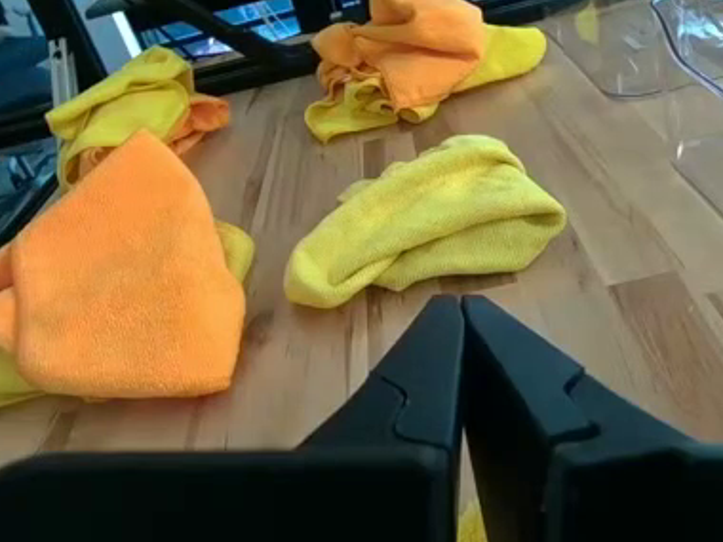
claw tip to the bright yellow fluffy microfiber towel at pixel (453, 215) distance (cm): 24.2
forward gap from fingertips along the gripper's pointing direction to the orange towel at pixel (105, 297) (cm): 21.1
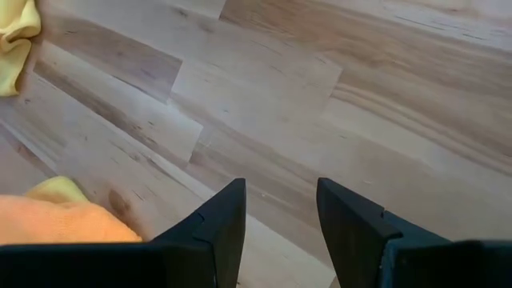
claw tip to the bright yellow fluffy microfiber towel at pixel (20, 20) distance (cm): 41.5
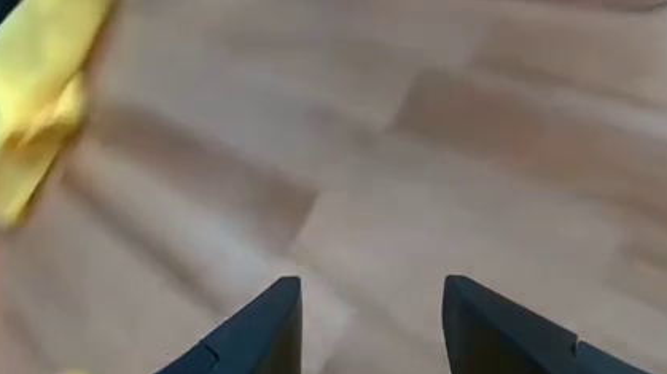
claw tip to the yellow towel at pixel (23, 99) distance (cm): 41.0
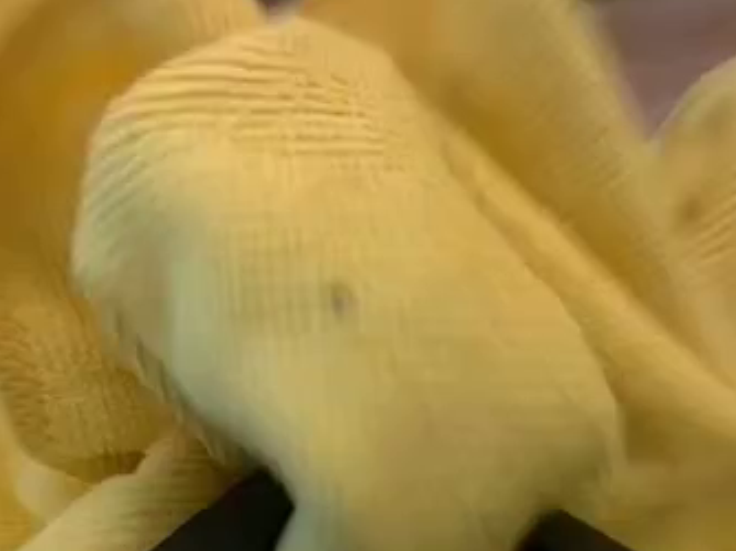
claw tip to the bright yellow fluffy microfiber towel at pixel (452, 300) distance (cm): 4.1
